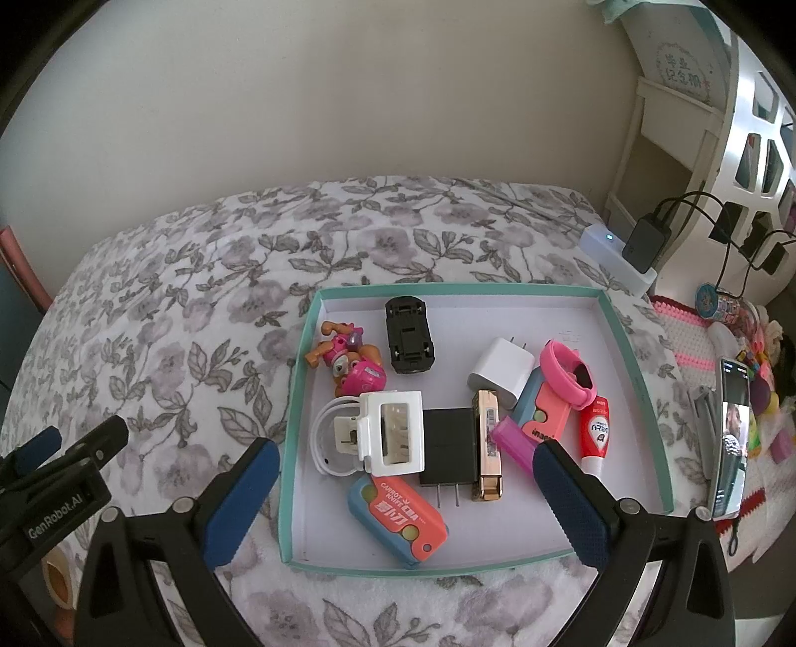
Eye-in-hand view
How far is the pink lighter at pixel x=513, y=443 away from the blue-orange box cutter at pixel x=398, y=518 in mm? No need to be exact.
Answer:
91
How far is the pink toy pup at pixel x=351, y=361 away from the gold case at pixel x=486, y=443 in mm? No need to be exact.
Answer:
115
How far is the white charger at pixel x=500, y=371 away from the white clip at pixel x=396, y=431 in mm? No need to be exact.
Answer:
93
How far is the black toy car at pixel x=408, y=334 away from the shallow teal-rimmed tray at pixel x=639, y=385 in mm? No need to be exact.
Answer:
216
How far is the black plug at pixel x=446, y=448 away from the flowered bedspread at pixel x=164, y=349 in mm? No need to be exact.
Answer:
334
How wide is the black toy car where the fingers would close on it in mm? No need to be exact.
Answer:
34
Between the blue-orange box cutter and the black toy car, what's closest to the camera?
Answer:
blue-orange box cutter
